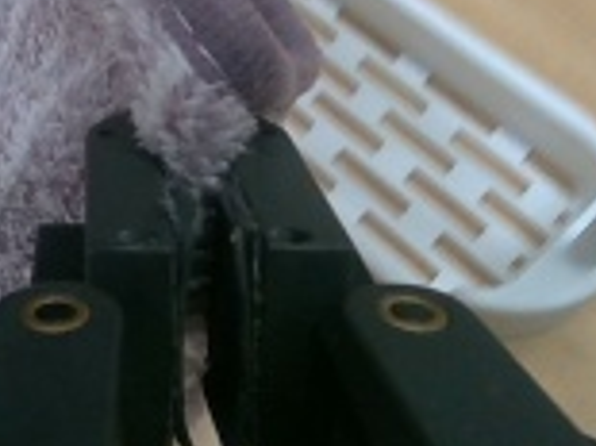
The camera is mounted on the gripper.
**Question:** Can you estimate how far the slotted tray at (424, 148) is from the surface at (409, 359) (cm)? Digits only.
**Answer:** 16.0

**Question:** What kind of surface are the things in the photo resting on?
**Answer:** A light wooden surface

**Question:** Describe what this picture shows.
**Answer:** A black gripper is pinching a fluffy, purplish cloth beside a pale plastic tray with rows of slots.

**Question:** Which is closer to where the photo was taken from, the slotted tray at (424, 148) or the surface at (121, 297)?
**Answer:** surface at (121, 297)

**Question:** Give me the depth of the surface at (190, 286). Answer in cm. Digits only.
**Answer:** 9.3

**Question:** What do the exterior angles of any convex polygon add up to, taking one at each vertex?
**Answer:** They add up to 360 degrees.

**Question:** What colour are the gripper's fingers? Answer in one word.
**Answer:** Black

